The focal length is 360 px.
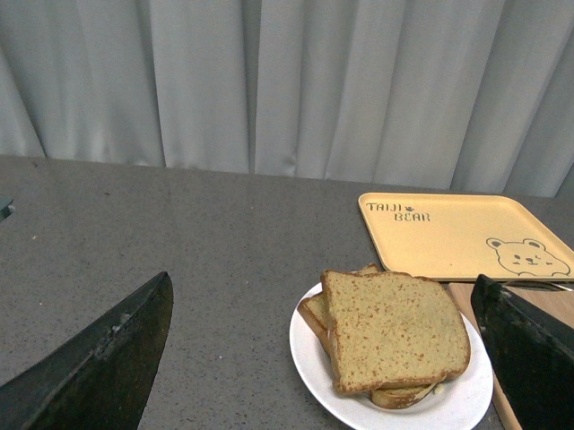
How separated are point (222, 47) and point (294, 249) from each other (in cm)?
36.3

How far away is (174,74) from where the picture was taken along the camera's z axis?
637 mm

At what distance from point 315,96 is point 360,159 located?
15.5 centimetres

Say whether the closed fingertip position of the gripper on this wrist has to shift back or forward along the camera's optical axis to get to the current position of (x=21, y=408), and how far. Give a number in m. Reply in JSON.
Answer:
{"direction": "back", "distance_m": 0.046}

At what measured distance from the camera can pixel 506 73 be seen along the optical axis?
2.023ft

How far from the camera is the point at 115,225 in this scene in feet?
1.866

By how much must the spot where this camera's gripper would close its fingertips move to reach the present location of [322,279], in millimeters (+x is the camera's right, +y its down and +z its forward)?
(27, 43, 267)

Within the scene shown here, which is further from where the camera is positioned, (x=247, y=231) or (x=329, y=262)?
(x=247, y=231)

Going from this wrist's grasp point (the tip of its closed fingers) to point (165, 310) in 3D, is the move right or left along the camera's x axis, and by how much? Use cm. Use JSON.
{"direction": "left", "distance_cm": 4.2}

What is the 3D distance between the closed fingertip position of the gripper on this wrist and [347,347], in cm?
24.5

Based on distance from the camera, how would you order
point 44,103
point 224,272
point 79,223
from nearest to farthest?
point 224,272 < point 79,223 < point 44,103

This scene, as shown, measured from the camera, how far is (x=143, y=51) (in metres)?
0.627

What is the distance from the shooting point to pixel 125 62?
2.057 ft

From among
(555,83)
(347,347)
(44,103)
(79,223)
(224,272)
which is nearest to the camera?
(347,347)

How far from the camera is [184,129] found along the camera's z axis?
699mm

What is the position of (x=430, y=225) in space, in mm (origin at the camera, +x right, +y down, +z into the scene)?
(251, 9, 621)

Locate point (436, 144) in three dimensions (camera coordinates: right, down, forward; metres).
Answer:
(0.288, -0.145, 0.685)

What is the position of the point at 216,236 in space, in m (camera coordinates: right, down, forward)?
(-0.108, 0.026, 0.555)

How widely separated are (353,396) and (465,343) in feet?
0.404

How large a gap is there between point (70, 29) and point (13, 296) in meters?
0.470

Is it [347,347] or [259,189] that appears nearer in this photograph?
[347,347]

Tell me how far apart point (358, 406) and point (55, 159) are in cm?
77.5

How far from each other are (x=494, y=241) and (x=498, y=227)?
0.178ft

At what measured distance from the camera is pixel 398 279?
1.230 feet

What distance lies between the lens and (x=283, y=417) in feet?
1.070

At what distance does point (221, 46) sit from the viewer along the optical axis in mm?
601

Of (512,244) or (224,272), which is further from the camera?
(512,244)
